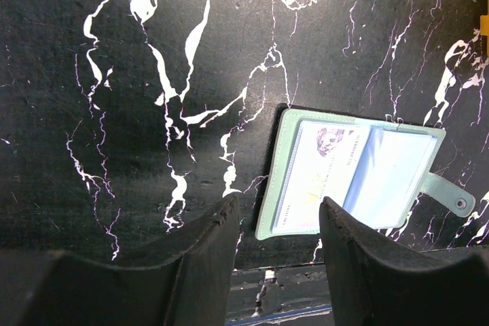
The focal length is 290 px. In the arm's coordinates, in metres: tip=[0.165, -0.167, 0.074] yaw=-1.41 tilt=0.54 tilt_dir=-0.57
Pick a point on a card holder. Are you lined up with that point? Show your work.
Card holder: at (401, 146)
Going straight down, the gripper lands at: (245, 154)
Error right in the picture ≈ 0.124 m
Error up in the picture ≈ -0.010 m (measured in the arm's xy plane; from this camera angle, the point appears above the landing spot)
Picture right, in the arm's axes = (cos(yaw), sin(yaw)) = (cos(-1.41), sin(-1.41)) = (0.160, -0.987)
Picture up, in the arm's axes = (-sin(yaw), cos(yaw)) = (0.987, 0.160)
Move = error right × picture right + error up × picture up = 0.124 × (0.160, -0.987) + (-0.010) × (0.987, 0.160) = (0.010, -0.124) m
Target = tip + move = (0.165, -0.167) + (0.010, -0.124) = (0.175, -0.291) m
Distance to move = √(0.010² + (-0.124)²) = 0.124 m
Lined up (within 0.02 m)? 0.124 ≥ 0.02, so no
